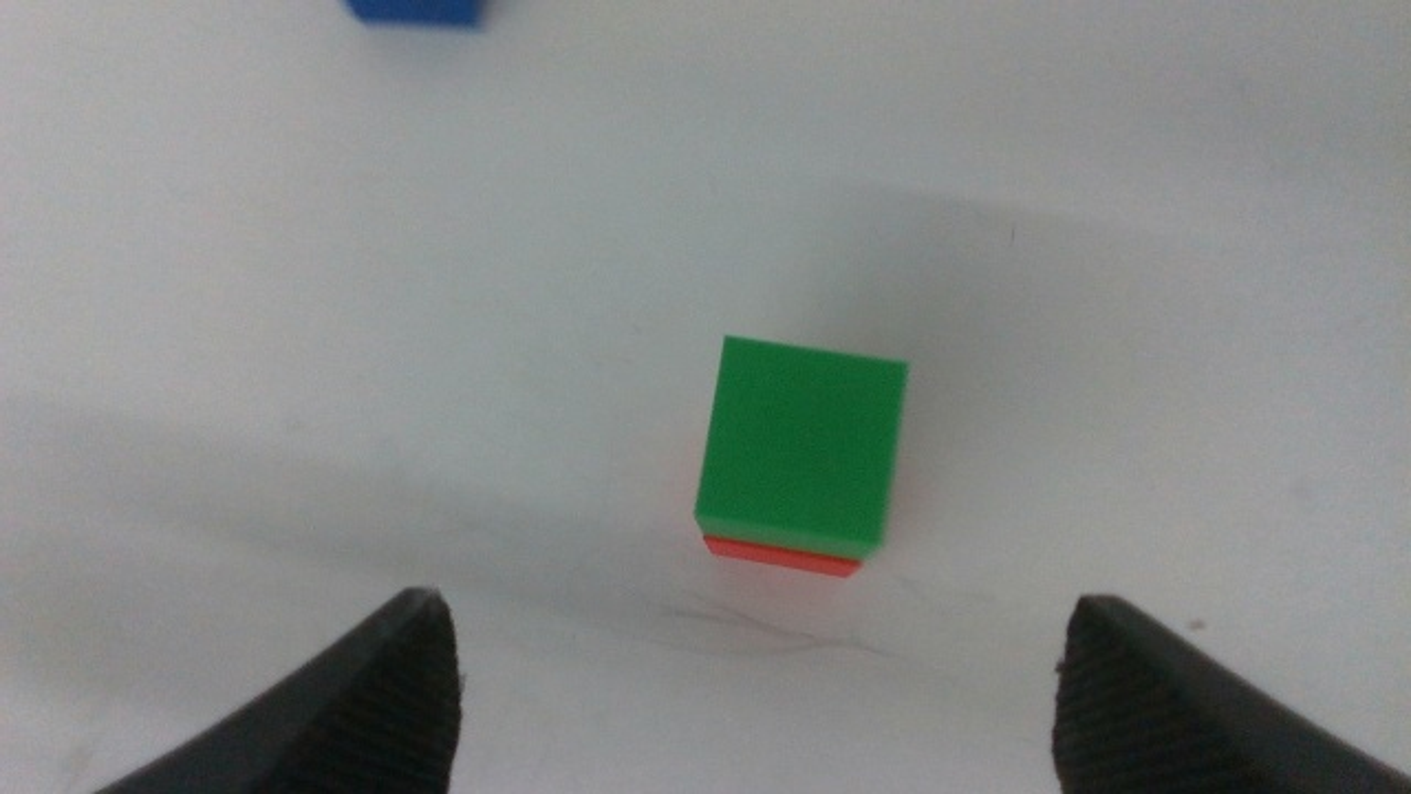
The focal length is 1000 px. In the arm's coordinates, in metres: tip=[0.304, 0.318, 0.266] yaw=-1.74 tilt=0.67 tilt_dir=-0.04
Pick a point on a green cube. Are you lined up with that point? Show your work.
Green cube: pixel (805, 415)
Where the gripper would land, going straight down: (791, 701)
Error right in the image ≈ 0.007 m
Error up in the image ≈ 0.071 m
Image right, in the arm's axes = (cos(yaw), sin(yaw)) = (cos(-1.74), sin(-1.74)) = (-0.168, -0.986)
Image up, in the arm's axes = (-sin(yaw), cos(yaw)) = (0.986, -0.168)
Move = error right × image right + error up × image up = 0.007 × (-0.168, -0.986) + 0.071 × (0.986, -0.168) = (0.069, -0.019) m
New position = tip + move = (0.304, 0.318) + (0.069, -0.019) = (0.373, 0.299) m
Distance to move = √(0.069² + (-0.019)²) = 0.072 m
Lined up (within 0.02 m)? 0.072 ≥ 0.02, so no
